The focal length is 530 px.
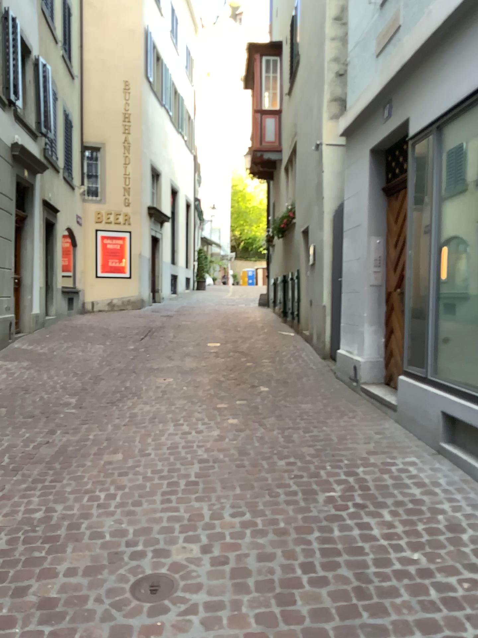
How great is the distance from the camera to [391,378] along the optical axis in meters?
4.84

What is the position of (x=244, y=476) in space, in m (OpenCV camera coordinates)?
(0.04, 1.01, 3.26)

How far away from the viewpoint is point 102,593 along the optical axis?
2.14 meters

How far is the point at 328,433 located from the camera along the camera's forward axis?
13.2ft

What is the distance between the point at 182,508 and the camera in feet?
9.34

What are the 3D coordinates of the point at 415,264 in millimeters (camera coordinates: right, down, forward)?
(1367, -367, 4051)

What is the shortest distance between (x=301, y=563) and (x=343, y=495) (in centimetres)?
70

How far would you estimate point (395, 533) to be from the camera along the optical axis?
2.53 metres

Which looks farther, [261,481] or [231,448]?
[231,448]

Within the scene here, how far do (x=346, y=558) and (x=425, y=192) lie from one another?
8.77 feet

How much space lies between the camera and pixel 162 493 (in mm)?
3037

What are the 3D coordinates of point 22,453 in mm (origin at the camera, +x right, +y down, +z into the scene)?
(-1515, 994, 3703)

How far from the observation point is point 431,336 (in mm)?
3854

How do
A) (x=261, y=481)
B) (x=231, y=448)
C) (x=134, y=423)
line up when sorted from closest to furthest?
(x=261, y=481) < (x=231, y=448) < (x=134, y=423)

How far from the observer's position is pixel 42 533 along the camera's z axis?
2.63 meters

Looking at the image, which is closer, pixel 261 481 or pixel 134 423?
pixel 261 481

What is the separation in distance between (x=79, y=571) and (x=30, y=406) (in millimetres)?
2792

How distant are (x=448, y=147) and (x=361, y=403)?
2.39 m

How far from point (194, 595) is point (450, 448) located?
210 cm

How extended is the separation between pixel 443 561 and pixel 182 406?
2.95 m

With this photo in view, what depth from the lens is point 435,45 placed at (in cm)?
375

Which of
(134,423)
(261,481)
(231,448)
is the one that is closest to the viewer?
(261,481)
